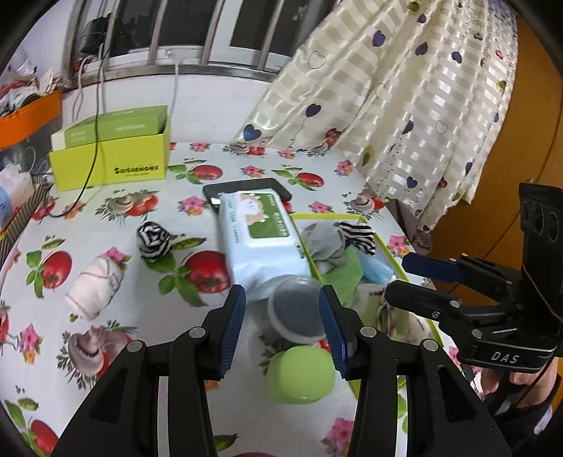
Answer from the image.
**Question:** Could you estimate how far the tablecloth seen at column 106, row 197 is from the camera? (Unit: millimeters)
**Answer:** 298 mm

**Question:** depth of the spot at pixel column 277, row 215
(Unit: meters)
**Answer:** 0.269 m

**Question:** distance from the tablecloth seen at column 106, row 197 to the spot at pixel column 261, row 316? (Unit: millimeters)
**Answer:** 346 mm

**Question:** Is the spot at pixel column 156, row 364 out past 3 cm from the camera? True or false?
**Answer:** true

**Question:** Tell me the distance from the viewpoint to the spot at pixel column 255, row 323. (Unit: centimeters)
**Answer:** 23.0 cm

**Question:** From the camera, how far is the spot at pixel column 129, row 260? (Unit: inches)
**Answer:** 9.3 in

